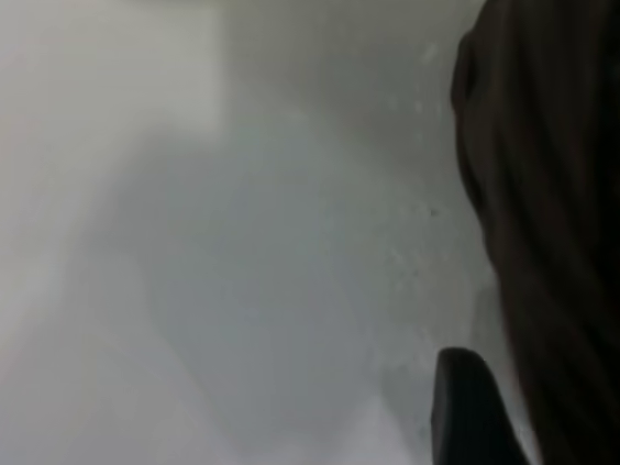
[INFO] estimated 3D distance, point 301,384 to point 332,23: 10 cm
[INFO] distance point 213,388 to point 402,218: 7 cm
[INFO] sensor-to-point 332,23 distance: 16 cm
[INFO] distance from camera to point 424,400: 19 cm
[INFO] straight-line distance point 248,92 to point 424,400: 10 cm
[INFO] camera range to point 39,87: 16 cm
